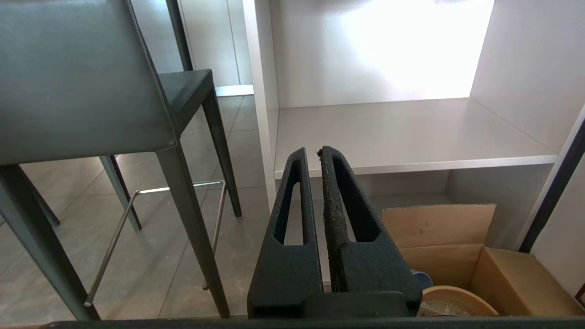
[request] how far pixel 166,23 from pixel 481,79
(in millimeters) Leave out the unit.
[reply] 1950
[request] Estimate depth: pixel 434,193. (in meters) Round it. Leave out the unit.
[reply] 0.99
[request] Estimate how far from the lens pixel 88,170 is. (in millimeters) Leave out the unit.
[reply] 1493
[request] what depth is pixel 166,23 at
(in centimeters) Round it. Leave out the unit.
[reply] 195
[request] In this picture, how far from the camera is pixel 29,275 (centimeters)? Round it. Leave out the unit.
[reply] 95
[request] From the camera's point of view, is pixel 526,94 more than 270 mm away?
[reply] Yes
